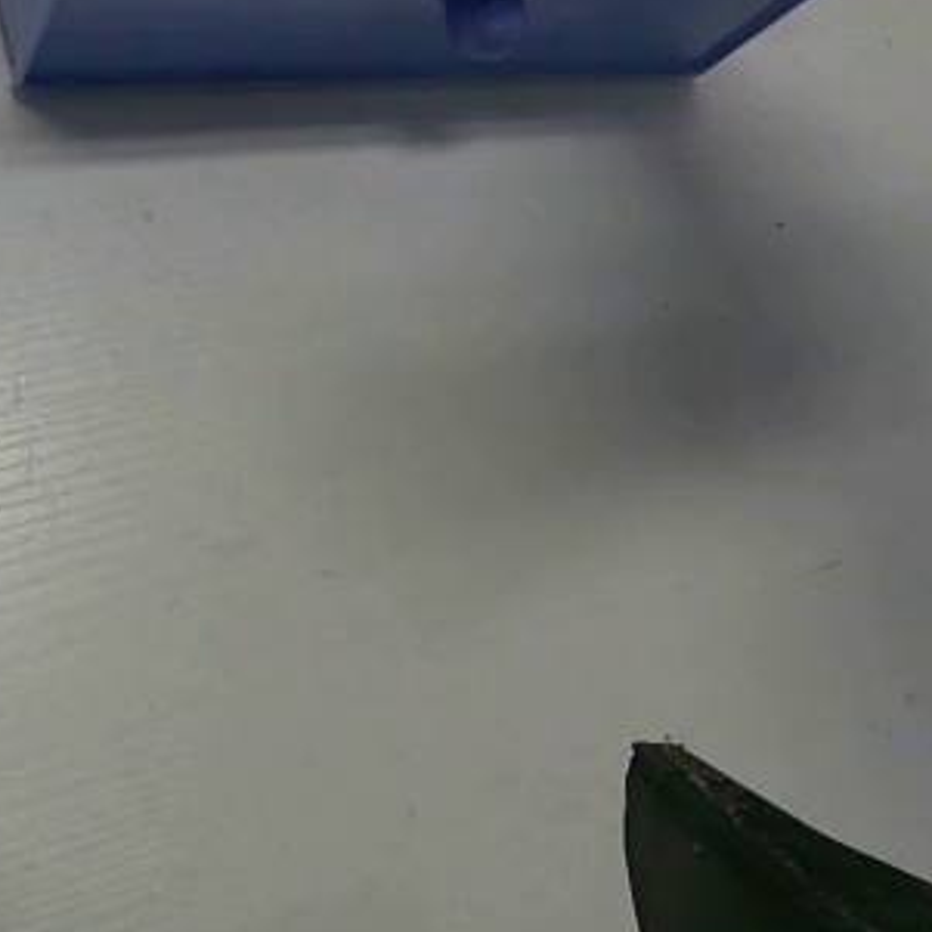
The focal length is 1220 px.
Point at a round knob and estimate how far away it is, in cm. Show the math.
Location: (487, 7)
Edges: (451, 27), (523, 9)
Size in the image = sqrt((523 - 451)^2 + (27 - 9)^2) = 74 px
True size: about 1.8 cm
Depth = focal length * true size / size in the image = 1220 * 1.8 / 74 = 29.7 cm
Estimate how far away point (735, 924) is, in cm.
10.9
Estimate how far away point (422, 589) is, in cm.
31.3
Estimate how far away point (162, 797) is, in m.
0.275
